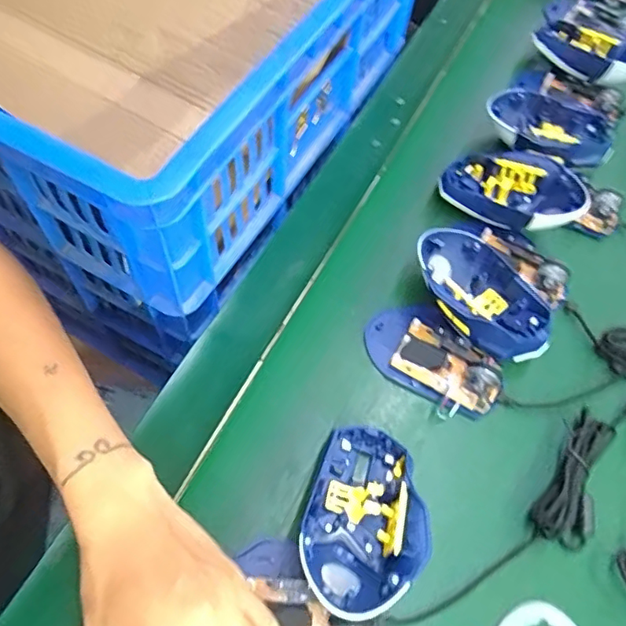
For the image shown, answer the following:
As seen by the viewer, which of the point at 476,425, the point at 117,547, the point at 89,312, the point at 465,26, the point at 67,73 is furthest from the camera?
the point at 465,26

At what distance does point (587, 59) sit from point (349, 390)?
0.440m

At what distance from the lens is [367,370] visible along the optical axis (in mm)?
422

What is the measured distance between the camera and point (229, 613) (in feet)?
0.948

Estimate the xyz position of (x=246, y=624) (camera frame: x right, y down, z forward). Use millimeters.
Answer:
(-36, 167, 292)

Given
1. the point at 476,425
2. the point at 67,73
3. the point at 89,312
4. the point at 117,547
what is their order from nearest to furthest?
the point at 117,547
the point at 476,425
the point at 67,73
the point at 89,312

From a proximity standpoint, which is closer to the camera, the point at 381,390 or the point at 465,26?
the point at 381,390

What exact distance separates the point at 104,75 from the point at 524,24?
0.477 meters

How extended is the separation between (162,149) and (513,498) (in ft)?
1.332

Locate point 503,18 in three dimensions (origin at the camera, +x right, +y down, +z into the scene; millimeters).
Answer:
(226, -349, 648)

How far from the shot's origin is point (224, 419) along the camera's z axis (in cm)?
39.5

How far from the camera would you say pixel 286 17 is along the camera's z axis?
1.586ft

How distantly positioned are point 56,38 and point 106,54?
0.051m

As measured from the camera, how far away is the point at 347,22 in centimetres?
47.1

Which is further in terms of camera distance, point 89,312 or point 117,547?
point 89,312

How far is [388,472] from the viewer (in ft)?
1.231

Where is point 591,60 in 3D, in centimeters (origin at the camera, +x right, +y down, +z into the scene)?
(28.8, -26.1, 56.8)

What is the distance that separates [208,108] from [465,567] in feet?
1.413

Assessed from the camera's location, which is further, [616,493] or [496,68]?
[496,68]

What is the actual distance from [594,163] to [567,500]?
1.023ft

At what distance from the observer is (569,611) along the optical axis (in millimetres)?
350

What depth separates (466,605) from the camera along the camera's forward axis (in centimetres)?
34.8

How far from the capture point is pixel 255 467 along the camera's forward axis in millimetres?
385
